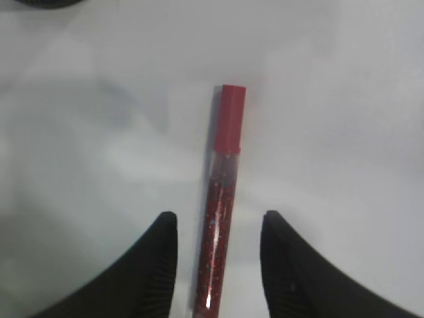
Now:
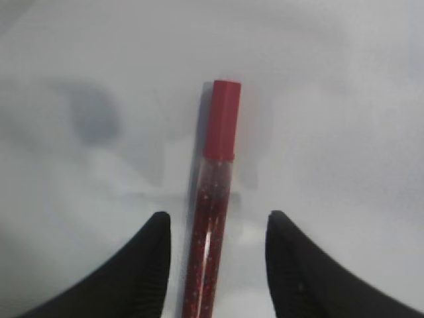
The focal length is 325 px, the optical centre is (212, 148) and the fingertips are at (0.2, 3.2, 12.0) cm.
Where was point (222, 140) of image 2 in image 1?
[229, 136]
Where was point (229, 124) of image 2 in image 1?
[235, 122]
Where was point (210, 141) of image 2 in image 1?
[219, 137]
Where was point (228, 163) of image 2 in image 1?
[235, 155]
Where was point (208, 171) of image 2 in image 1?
[218, 163]
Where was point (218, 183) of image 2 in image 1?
[226, 173]
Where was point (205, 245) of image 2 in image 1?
[215, 226]
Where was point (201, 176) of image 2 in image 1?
[212, 167]
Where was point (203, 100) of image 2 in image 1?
[214, 101]
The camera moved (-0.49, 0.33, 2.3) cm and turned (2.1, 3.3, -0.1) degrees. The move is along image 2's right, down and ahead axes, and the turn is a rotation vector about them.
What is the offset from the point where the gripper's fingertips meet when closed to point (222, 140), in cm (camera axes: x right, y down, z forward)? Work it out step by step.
Match in image 1: (229, 136)
Lens distortion: small
With the camera's turn undone = (229, 136) rotated by (-2.1, -3.3, 0.1) degrees = (210, 148)
Parallax in x = 210 − 222 = -12 px
Pixels from centre = 210 − 212 = -2 px
Depth = (focal length × move right − pixels from centre × move ahead) / parallax = (325 × (-0.49) − (-2) × 2.3) / (-12) = (-159.25 − (-4.6)) / (-12) = -154.65 / (-12) = 12.9 cm
Right of the camera = (x − centre x) × depth / focal length = (222 − 212) × 12.9 / 325 = 0.4 cm
Down from the camera = (y − centre y) × depth / focal length = (140 − 148) × 12.9 / 325 = -0.3 cm
From the fingertips = (right, down, depth) − fingertips = (0.4, -0.3, 12.9) − (0.2, 3.2, 12.0) = (0.2, -3.5, 0.9) cm
Between the fingers? no
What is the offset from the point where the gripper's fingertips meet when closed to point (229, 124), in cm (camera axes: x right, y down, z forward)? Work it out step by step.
Match in image 1: (235, 122)
Lens distortion: small
With the camera's turn undone = (235, 122) rotated by (-2.1, -3.3, 0.1) degrees = (216, 134)
Parallax in x = 216 − 229 = -13 px
Pixels from centre = 216 − 212 = 4 px
Depth = (focal length × move right − pixels from centre × move ahead) / parallax = (325 × (-0.49) − 4 × 2.3) / (-13) = (-159.25 − 9.2) / (-13) = -168.45 / (-13) = 13.0 cm
Right of the camera = (x − centre x) × depth / focal length = (229 − 212) × 13.0 / 325 = 0.7 cm
Down from the camera = (y − centre y) × depth / focal length = (124 − 148) × 13.0 / 325 = -1.0 cm
From the fingertips = (right, down, depth) − fingertips = (0.7, -1.0, 13.0) − (0.2, 3.2, 12.0) = (0.5, -4.2, 1.0) cm
Between the fingers? no
